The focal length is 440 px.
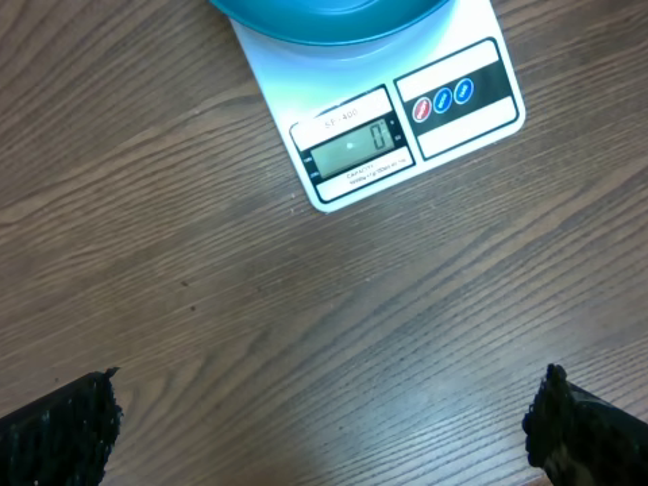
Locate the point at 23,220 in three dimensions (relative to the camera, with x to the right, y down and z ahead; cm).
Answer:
(-21.9, -1.6, 32.1)

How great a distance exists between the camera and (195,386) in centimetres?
33.1

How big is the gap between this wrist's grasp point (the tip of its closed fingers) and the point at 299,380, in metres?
0.24

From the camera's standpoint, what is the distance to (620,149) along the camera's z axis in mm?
295

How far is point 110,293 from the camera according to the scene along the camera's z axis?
0.33 metres

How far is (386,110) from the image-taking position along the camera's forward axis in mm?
281

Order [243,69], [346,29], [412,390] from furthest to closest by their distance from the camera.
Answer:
[412,390] > [243,69] > [346,29]

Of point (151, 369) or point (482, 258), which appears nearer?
point (482, 258)

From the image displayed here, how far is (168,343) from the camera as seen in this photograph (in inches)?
12.91

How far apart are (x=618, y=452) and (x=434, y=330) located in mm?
251

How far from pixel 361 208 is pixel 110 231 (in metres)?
0.18

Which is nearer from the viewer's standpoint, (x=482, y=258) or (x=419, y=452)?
(x=482, y=258)

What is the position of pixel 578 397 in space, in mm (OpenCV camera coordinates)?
(49, 30, 83)

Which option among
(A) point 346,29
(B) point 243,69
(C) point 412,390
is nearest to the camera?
(A) point 346,29

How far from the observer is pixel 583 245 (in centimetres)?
30.4

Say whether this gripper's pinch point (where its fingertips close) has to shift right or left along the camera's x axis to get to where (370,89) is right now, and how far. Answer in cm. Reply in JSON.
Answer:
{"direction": "right", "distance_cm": 2.9}

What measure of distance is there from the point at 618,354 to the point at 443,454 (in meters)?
0.15

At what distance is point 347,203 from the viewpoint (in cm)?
29.5

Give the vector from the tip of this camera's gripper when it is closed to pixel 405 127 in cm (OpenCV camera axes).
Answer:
(5.2, -10.9, 18.8)

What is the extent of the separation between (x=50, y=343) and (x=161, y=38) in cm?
23.8

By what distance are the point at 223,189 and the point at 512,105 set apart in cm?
20.2

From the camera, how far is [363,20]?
0.879ft

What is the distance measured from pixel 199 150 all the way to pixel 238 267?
0.286ft

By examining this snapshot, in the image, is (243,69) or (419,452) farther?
(419,452)

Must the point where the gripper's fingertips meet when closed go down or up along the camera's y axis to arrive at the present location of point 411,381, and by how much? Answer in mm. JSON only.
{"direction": "down", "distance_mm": 68}

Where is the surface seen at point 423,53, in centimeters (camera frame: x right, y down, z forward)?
(6.2, -11.9, 27.3)

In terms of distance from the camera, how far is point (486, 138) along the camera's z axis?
0.28m
